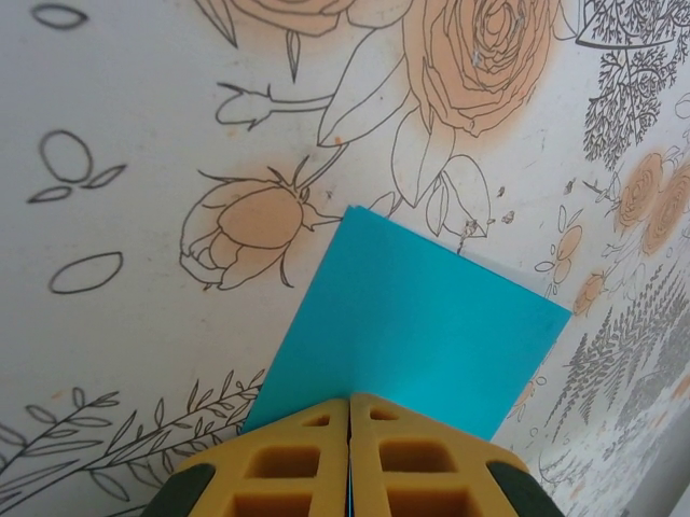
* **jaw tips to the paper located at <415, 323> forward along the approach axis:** 1.0 centimetres
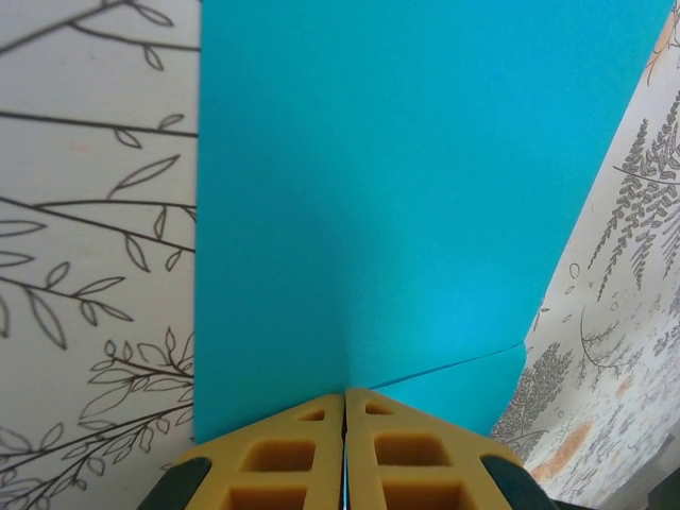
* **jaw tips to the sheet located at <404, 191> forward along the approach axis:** 0.5 centimetres
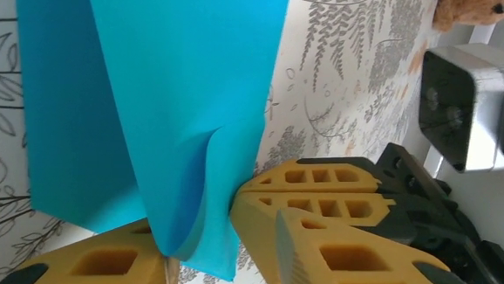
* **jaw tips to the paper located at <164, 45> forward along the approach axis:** 1.9 centimetres
